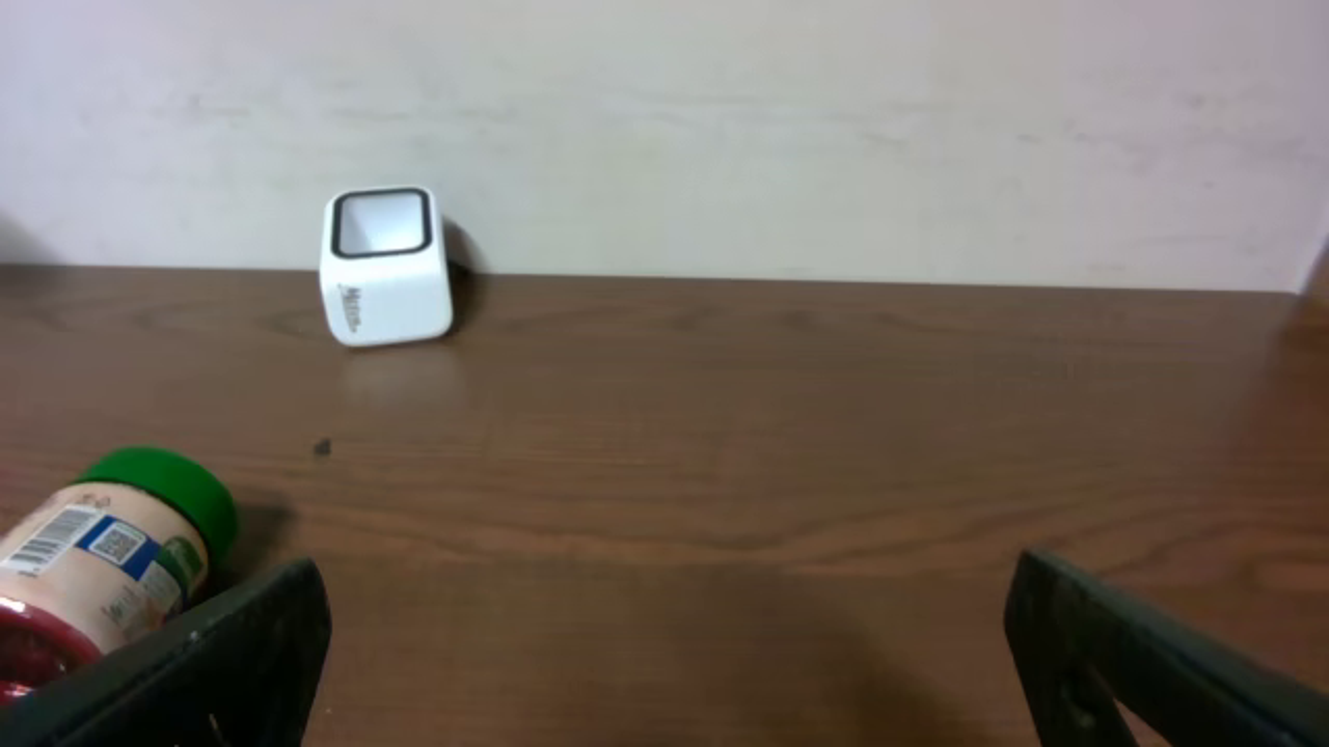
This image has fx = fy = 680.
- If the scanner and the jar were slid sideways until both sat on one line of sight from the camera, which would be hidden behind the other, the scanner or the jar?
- The scanner
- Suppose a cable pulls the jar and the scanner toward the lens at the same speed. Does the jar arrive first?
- Yes
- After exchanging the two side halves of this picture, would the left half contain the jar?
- No
